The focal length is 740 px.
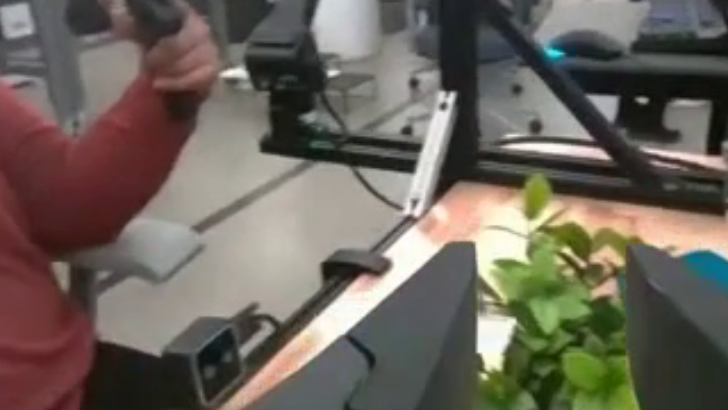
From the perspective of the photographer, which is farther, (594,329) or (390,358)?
(594,329)

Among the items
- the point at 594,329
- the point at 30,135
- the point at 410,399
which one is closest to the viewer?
the point at 410,399

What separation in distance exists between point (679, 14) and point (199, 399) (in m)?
1.09

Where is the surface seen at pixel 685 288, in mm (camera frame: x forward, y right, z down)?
(84, 38, 10)

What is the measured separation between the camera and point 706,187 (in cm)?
76.2

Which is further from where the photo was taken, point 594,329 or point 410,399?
point 594,329

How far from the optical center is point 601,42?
1085 mm

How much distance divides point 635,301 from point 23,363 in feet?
2.15

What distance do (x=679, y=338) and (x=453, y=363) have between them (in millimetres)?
26

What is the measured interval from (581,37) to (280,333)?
712mm

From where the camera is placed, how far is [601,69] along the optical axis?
3.482 feet

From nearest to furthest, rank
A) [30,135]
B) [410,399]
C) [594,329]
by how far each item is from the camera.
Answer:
[410,399]
[594,329]
[30,135]

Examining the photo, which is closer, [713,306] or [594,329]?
[713,306]

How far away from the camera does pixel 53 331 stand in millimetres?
697

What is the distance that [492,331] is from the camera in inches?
15.26

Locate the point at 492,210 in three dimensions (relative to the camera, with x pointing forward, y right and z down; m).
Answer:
(0.782, 0.139, 0.006)

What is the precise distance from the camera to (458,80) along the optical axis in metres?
0.83

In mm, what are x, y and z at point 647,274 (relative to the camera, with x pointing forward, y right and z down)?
(90, 36, 9)

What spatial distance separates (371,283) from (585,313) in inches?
13.19

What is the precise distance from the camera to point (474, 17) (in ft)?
2.58

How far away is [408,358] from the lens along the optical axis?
71mm

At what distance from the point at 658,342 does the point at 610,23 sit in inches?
48.99

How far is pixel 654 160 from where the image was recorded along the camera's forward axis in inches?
32.31
